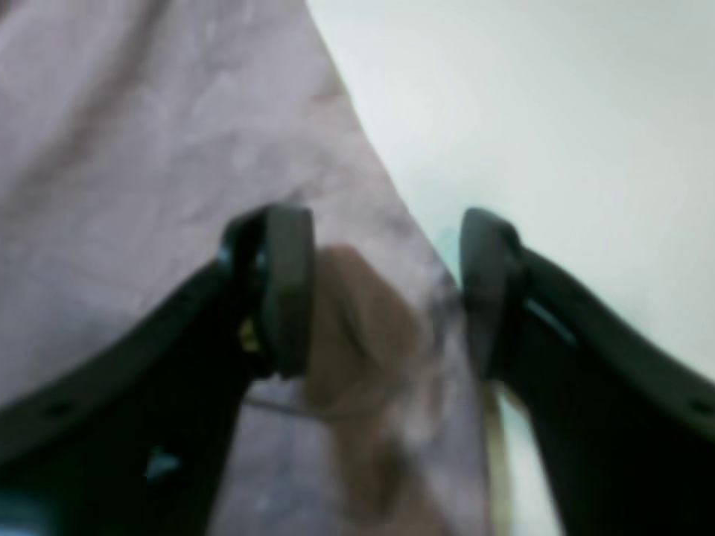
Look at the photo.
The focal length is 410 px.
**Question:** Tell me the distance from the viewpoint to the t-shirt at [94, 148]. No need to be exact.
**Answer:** ~16 cm

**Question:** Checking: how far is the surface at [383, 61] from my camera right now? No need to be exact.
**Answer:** ~13 cm

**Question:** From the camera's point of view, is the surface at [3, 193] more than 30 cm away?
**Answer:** No

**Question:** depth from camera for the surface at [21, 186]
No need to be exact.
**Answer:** ~16 cm

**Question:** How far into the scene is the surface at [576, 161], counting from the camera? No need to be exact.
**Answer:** ~12 cm

